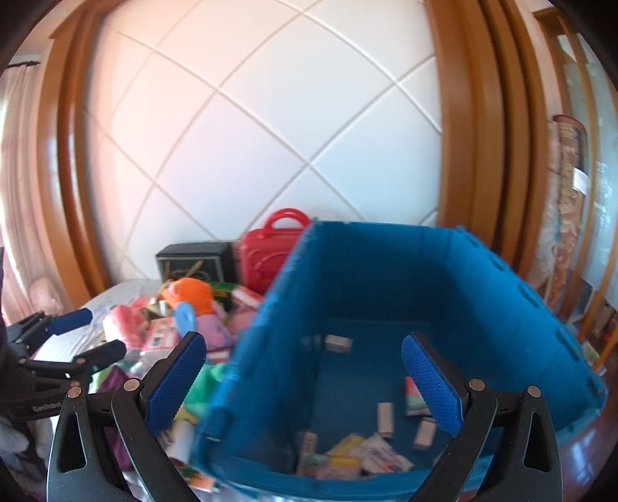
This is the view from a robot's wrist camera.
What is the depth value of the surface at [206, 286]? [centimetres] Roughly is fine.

53 cm

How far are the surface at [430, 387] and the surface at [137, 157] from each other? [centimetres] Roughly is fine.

105 cm

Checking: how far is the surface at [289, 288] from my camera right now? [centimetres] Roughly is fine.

30 cm

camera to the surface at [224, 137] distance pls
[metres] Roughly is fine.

0.68 m

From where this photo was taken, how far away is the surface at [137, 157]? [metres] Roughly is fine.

0.70 m

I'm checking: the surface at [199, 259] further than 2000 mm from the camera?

No

